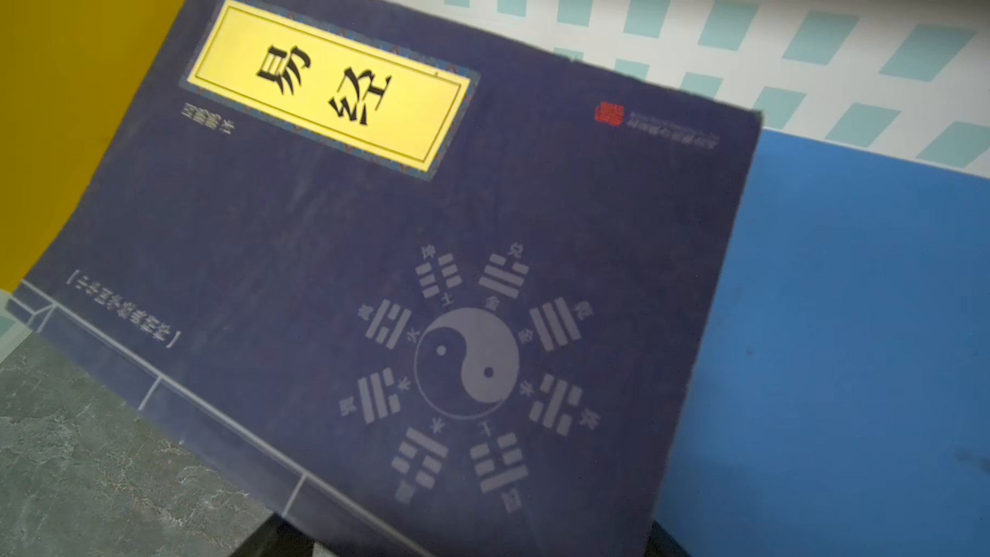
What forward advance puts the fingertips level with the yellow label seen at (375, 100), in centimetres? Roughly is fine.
6 cm

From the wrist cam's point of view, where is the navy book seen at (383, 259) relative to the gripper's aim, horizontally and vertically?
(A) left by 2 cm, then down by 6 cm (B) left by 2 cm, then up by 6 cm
(B)

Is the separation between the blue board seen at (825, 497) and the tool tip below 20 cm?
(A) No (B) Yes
(B)

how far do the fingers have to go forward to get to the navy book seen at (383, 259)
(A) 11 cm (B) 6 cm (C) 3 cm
(C)

